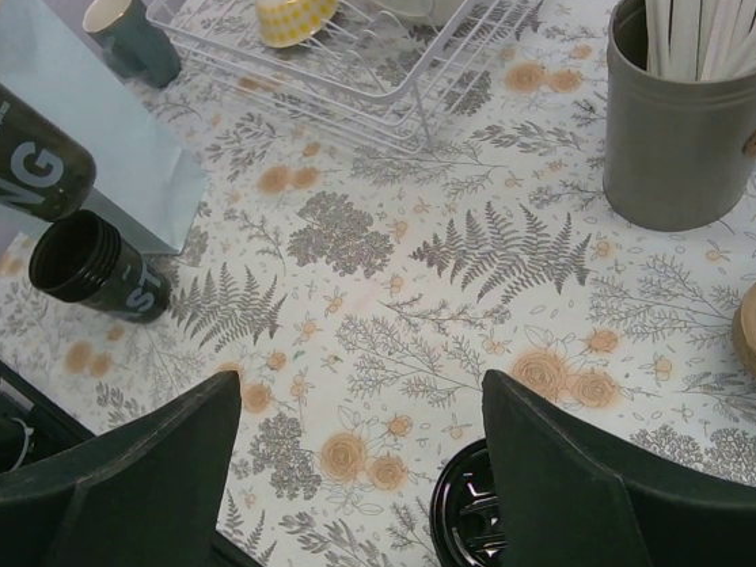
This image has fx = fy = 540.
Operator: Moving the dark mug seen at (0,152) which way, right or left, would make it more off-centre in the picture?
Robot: left
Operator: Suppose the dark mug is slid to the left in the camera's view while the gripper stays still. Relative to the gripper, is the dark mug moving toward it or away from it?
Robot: away from it
